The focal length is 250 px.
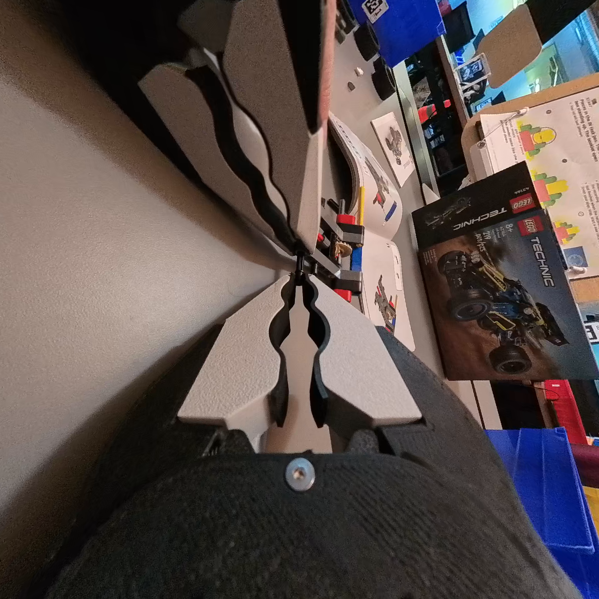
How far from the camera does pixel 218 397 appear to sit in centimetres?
6.9

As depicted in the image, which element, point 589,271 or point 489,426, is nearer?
point 589,271

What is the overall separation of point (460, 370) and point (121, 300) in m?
0.38

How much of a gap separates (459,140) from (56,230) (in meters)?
2.09

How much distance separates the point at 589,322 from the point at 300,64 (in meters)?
2.97

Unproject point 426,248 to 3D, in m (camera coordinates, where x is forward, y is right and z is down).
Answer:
(0.373, 0.189, -0.076)

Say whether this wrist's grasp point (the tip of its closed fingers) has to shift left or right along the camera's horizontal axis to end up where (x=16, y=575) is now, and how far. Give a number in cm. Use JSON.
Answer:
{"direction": "left", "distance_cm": 7.3}

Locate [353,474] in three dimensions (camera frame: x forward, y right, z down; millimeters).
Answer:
(50, 11, 35)

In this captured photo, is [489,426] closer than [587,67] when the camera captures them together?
Yes

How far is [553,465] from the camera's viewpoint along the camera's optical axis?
0.29 metres

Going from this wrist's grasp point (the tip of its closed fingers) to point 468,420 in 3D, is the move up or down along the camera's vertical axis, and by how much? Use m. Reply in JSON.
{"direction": "down", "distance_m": 0.045}

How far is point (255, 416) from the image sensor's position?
0.223 feet

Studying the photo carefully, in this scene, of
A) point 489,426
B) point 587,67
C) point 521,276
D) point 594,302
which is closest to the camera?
point 521,276

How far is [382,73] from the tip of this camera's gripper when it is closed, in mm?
450

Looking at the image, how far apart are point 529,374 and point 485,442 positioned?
32.2 cm

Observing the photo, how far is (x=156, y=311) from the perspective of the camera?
0.340 feet

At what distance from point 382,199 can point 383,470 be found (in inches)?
10.36

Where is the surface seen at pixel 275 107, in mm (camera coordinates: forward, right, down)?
(95, -9, -73)

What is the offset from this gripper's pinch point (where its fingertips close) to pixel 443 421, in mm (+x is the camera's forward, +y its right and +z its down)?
(-90, 36, 45)

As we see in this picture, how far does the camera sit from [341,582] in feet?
0.12

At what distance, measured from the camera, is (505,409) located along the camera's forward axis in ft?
4.66

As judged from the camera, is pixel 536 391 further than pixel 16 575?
Yes

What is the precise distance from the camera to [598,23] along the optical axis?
416.7 centimetres

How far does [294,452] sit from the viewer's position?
0.453 feet

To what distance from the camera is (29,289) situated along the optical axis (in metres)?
0.08

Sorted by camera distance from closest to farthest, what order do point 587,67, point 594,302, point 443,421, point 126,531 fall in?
point 126,531, point 443,421, point 594,302, point 587,67

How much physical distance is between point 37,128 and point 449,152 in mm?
2077
